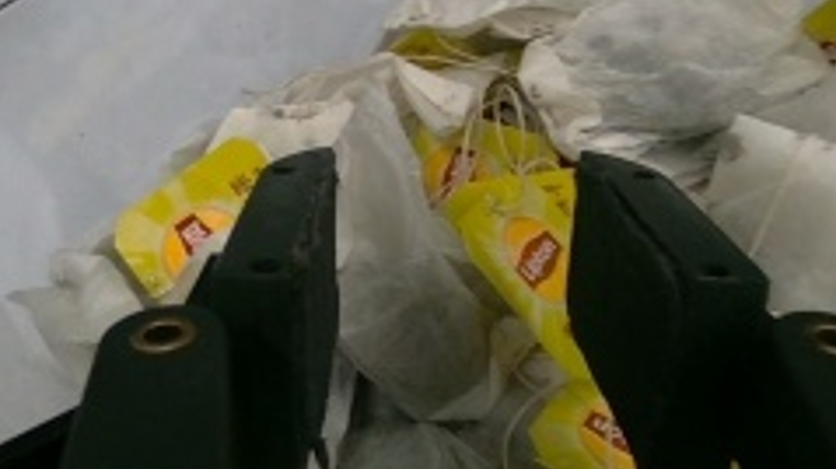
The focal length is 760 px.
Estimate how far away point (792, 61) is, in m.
0.141
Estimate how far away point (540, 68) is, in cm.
14.6
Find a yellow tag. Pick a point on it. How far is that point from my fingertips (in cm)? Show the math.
Where the fingertips would meet: pixel (454, 233), depth ≈ 11.2 cm
Yellow tag: pixel (176, 218), depth ≈ 13.5 cm
Forward = object depth − fingertip depth = 13.5 − 11.2 = 2.3 cm
Right of the fingertips ≈ -4.7 cm
Down from the fingertips ≈ -0.1 cm
Distance = √(forward² + right² + down²) = √(2.3² + (-4.7)² + (-0.1)²) = 5.2 cm
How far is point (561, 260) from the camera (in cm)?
13.2
